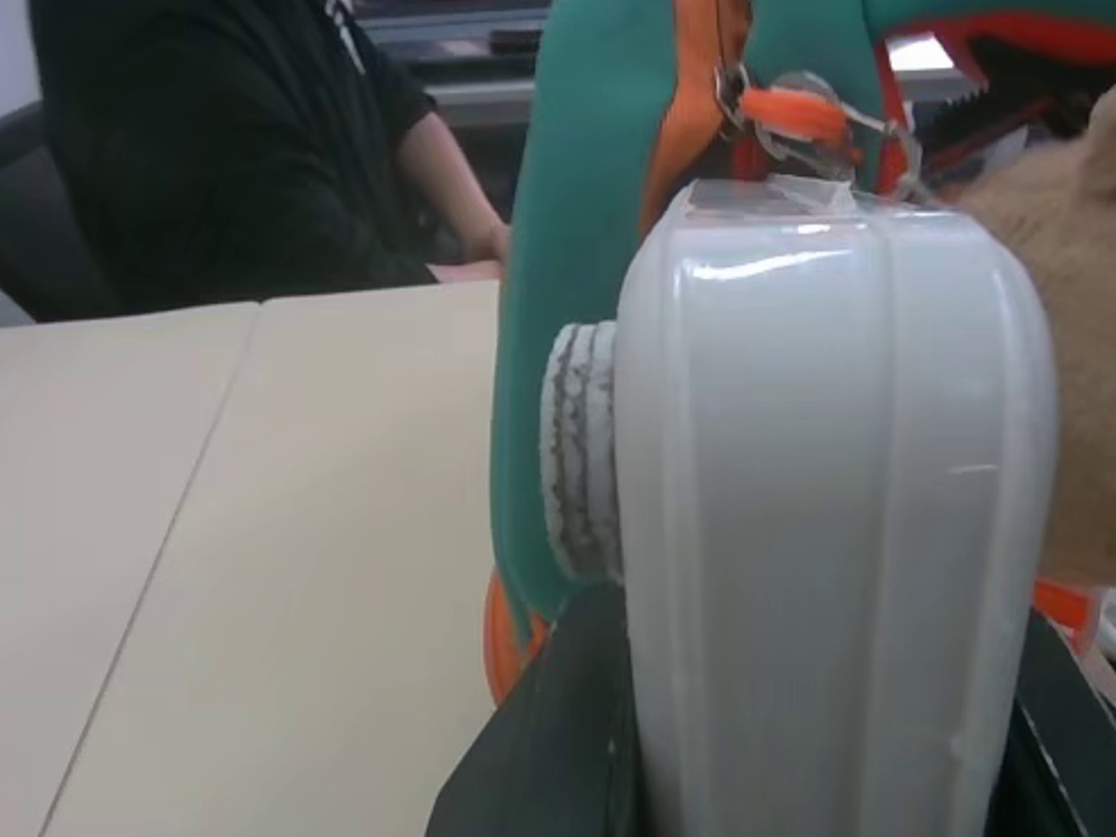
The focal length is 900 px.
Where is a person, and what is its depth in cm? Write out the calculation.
Location: (241, 146)
Edges: (51, 151), (435, 115)
Size in the image = √((435 - 51)² + (151 - 115)²) = 386 px
Real size ≈ 37.3 cm
Distance = focal length × real size / size in the image = 900 × 37.3 / 386 = 87.0 cm
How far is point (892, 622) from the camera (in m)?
0.058
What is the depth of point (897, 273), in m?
0.060
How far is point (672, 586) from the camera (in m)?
0.059
